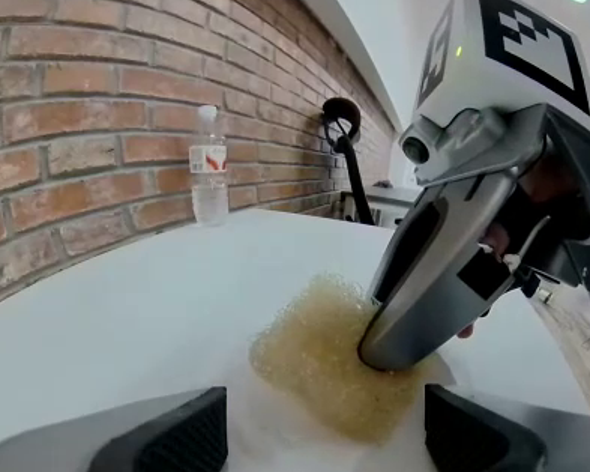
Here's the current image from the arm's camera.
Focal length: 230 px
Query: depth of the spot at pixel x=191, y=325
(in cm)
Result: That's 17.4 cm.
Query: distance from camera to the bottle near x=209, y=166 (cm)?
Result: The bottle near x=209, y=166 sits about 42.0 cm away.
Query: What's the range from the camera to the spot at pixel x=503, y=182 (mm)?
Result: Around 78 mm.
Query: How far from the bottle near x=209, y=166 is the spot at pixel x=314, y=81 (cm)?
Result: approx 67.5 cm
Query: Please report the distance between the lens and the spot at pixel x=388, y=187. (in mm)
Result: The depth is 2023 mm.
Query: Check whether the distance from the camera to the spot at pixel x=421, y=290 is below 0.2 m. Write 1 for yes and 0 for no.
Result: 1
